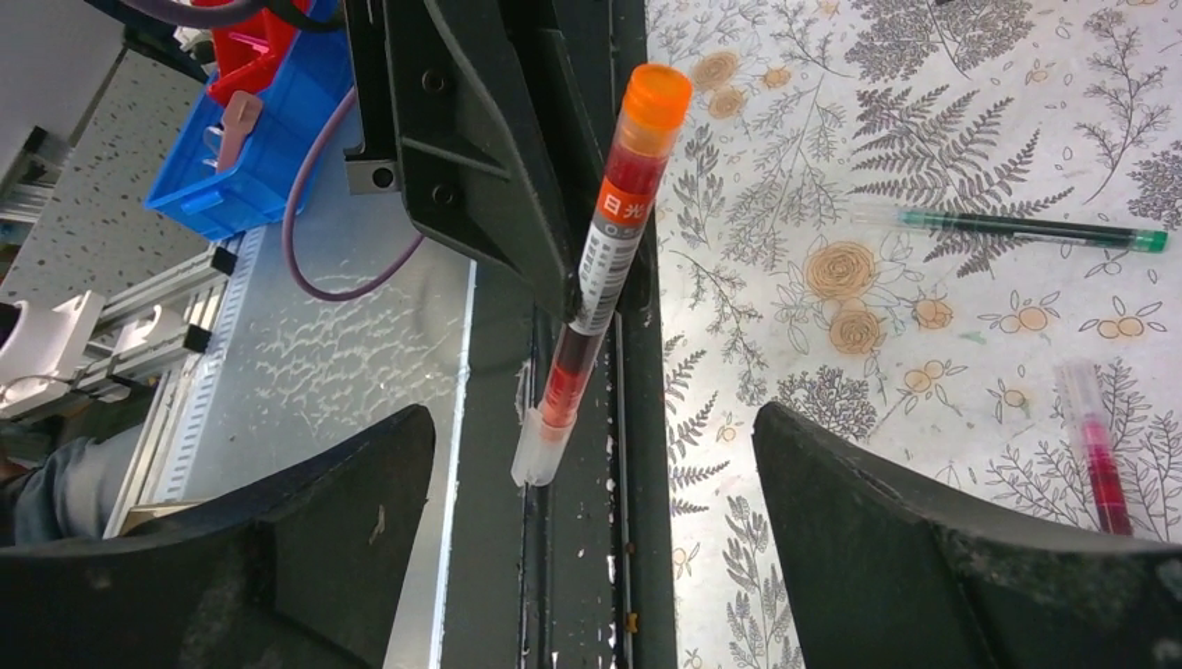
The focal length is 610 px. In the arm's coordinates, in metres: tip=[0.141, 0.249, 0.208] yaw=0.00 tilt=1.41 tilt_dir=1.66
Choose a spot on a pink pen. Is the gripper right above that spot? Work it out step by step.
Pink pen: pixel (1085, 411)
Going straight down, the gripper lands at: (785, 549)
Gap right in the picture ≈ 0.140 m
Gap up in the picture ≈ 0.044 m
Picture right, in the arm's axes = (cos(yaw), sin(yaw)) = (cos(0.00), sin(0.00)) = (1.000, 0.000)
Picture up, in the arm's axes = (-sin(yaw), cos(yaw)) = (0.000, 1.000)
Move = gap right · picture right + gap up · picture up = 0.140 · (1.000, 0.000) + 0.044 · (0.000, 1.000) = (0.140, 0.044) m
New position = tip + move = (0.141, 0.249) + (0.140, 0.044) = (0.281, 0.293) m
Length of the move = √(0.140² + 0.044²) = 0.147 m
Lined up (within 0.02 m)? 0.147 ≥ 0.02, so no
